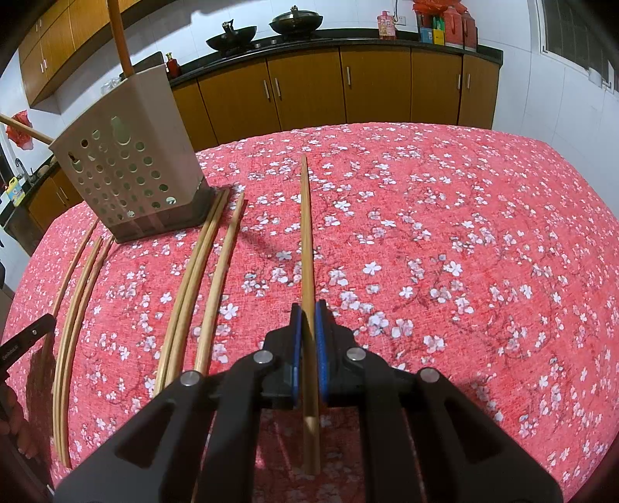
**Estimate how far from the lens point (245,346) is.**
122 mm

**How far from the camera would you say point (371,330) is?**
119 mm

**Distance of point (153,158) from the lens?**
143 mm

